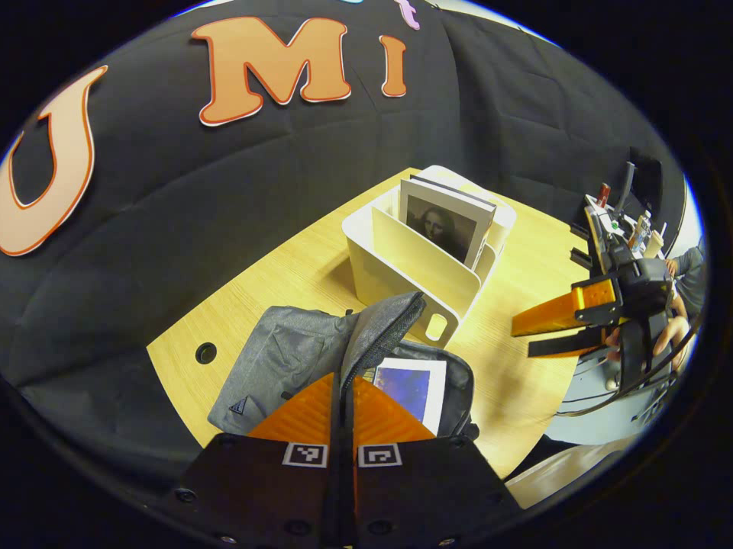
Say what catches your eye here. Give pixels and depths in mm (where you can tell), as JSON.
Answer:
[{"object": "wooden table", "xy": [308, 263], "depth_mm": 588}, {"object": "blue-covered book", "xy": [414, 387]}, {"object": "white bookshelf", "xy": [411, 267], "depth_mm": 468}, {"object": "grey schoolbag", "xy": [289, 358], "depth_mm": 383}, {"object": "portrait cover", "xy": [446, 223], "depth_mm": 390}]

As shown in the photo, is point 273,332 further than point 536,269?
No

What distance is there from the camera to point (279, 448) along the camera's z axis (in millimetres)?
59

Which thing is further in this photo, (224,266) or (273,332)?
(224,266)

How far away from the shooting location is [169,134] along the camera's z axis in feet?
0.715

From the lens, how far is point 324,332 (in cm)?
41.8

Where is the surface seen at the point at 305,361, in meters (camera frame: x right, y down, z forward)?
(-0.100, 0.169, 0.380)

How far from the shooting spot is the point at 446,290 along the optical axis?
0.442 metres

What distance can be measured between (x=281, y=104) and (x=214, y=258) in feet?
1.329

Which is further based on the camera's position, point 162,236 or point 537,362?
point 537,362

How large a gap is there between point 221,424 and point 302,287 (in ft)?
1.218

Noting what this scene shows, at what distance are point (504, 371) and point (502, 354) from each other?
0.138 feet

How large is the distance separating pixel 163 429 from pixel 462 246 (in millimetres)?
778

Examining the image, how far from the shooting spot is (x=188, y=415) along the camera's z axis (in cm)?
30.7

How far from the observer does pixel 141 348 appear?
384mm

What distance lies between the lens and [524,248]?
63.4cm

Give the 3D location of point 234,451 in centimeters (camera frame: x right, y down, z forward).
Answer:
(-4.2, 6.9, 5.2)

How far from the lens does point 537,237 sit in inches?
26.44
